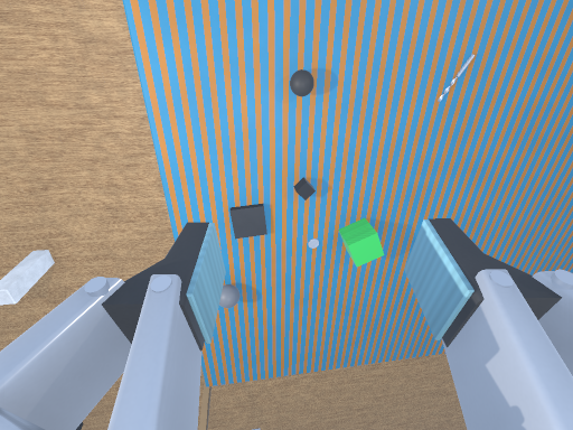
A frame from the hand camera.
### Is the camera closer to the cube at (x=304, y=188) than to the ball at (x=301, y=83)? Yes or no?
no

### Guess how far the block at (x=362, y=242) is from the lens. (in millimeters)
425

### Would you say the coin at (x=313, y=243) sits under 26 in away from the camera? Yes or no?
yes

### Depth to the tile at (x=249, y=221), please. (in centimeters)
42.1

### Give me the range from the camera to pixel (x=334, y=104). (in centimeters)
36.7

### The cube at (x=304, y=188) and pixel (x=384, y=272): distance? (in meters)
0.260

